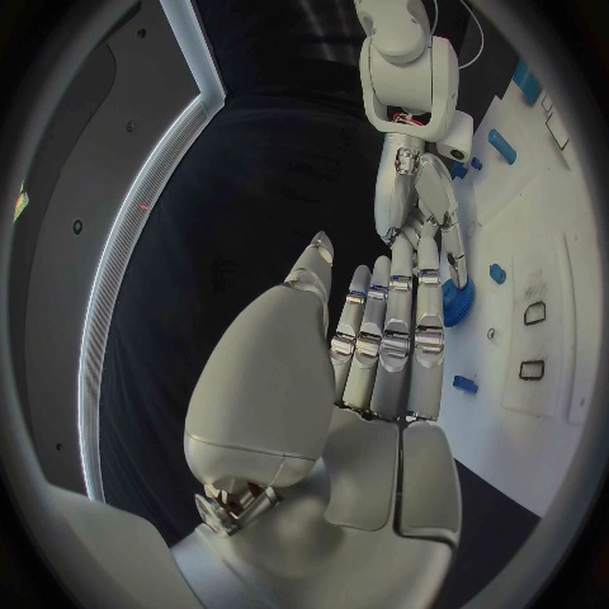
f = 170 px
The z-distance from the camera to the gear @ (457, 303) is 6.7 in.
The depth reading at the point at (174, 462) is 19.9 in.
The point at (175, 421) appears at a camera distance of 21.6 in.
